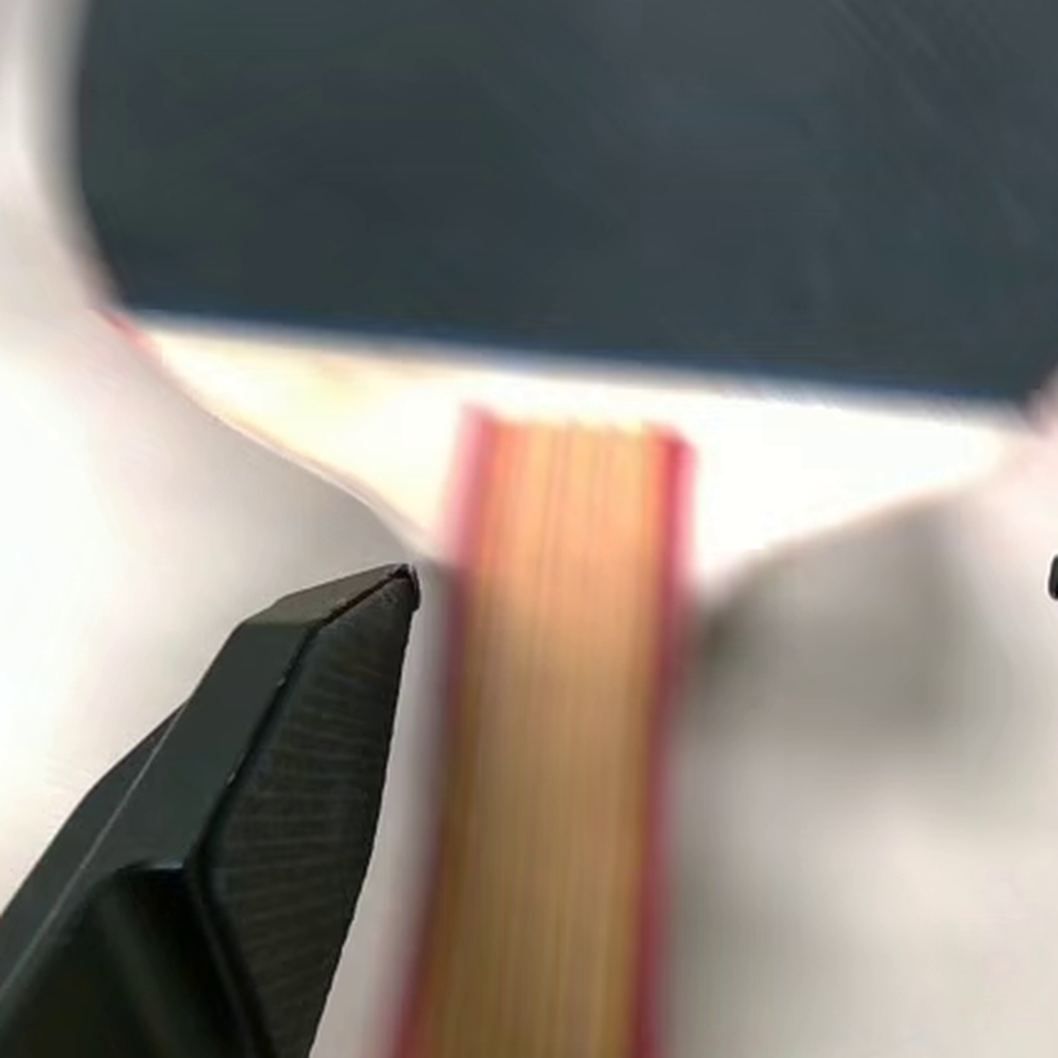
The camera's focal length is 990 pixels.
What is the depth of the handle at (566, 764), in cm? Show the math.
Real size ~ 2.1 cm
Endpoints: (444, 756), (660, 771)
Size in pixels = sqrt((660 - 444)**2 + (771 - 756)**2) = 217 px
Distance from the camera = focal length * real size / size in pixels = 990 * 2.1 / 217 = 9.6 cm
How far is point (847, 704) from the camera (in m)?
0.118
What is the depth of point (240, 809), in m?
0.063
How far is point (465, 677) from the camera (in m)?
0.096
